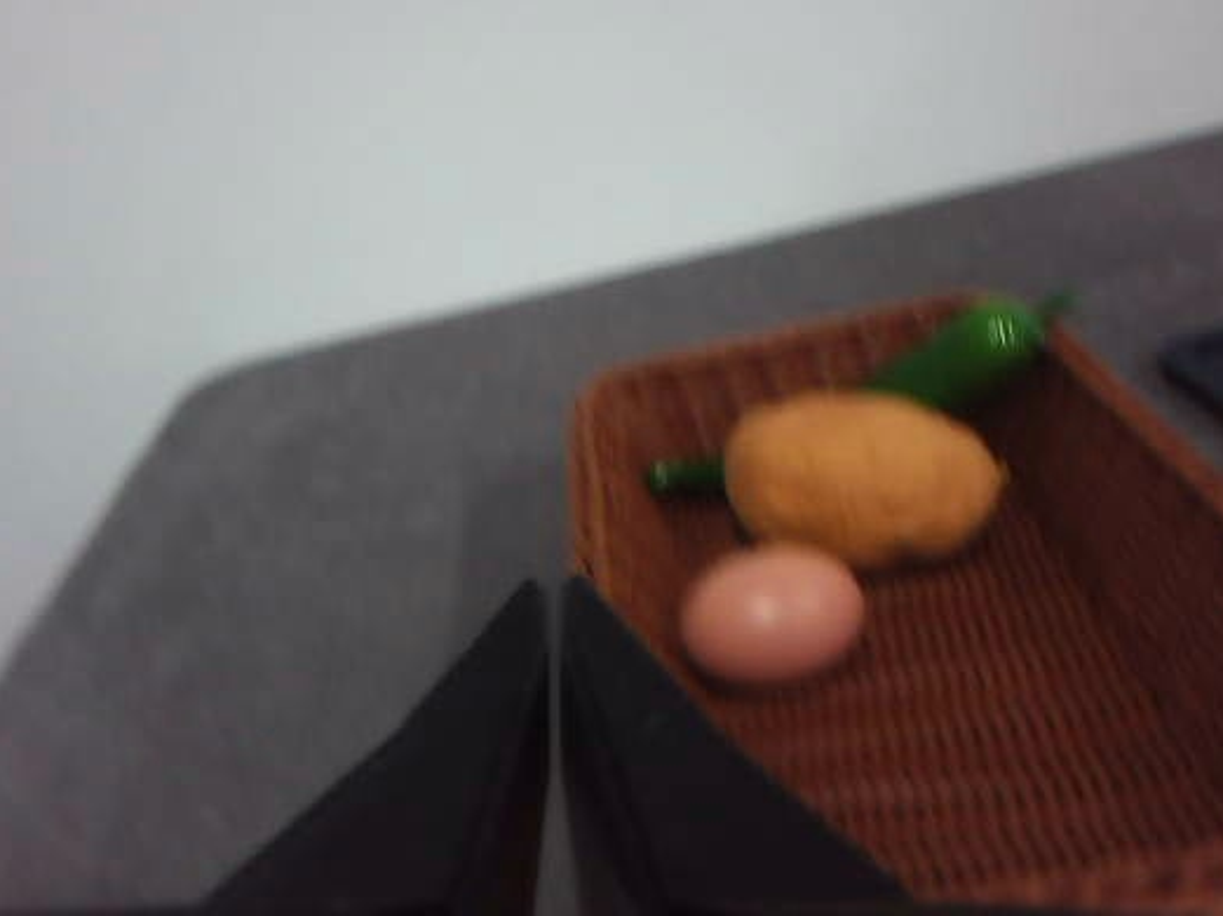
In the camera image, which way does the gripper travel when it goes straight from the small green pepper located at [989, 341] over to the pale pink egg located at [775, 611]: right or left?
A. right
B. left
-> B.
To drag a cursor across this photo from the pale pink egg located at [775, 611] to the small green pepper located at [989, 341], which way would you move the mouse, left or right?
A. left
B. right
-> B.
